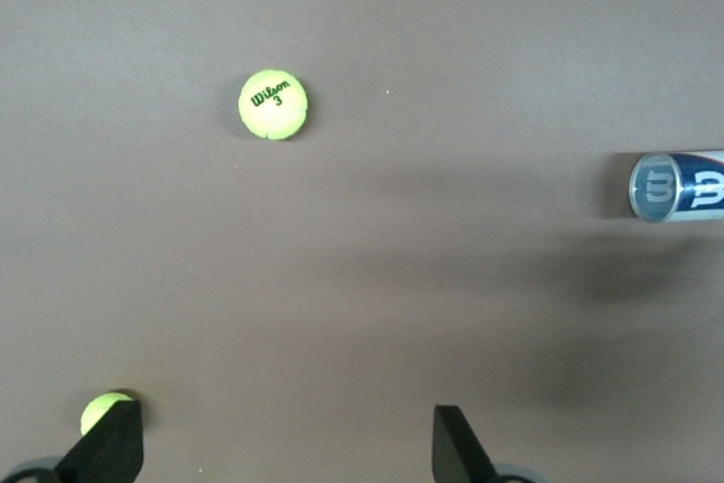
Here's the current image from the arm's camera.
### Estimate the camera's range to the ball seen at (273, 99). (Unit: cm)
47.4 centimetres.

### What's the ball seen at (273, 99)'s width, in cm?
6.6 centimetres.

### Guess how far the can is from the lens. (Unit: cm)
51.0 centimetres.

